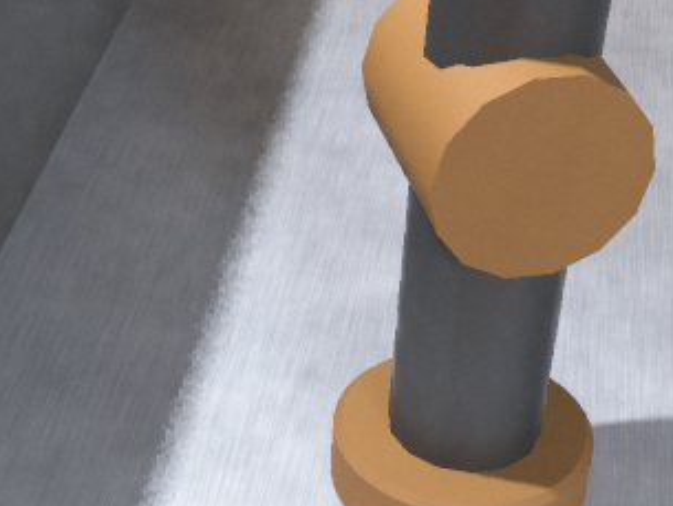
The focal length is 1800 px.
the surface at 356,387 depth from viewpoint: 86.3 centimeters
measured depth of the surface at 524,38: 69.4 centimeters
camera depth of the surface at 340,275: 100.1 centimeters
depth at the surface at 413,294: 78.4 centimeters
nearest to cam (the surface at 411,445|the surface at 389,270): the surface at 411,445
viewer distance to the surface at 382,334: 95.8 centimeters
